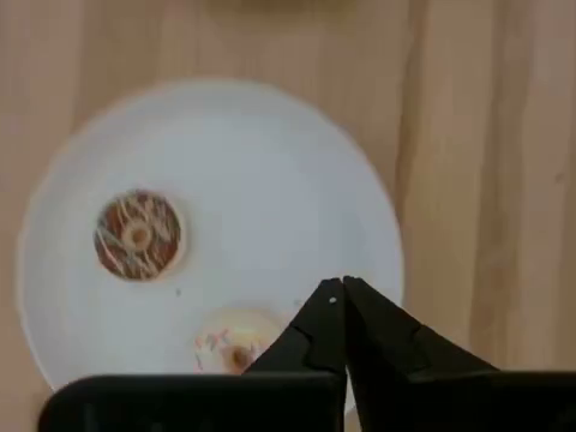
### Tapping the small white donut @ <229, 342> on its left side as the camera sees it: will that move the small white donut @ <229, 342> away from the small brown donut @ <138, 235>?
Yes.

### If this photo were flipped upside down, would the small brown donut @ <138, 235> appear below the small white donut @ <229, 342>?
Yes.

### If the small brown donut @ <138, 235> were slid sideways to the nearer side edge of the photo, which edge would it reach, left or right?
Left.

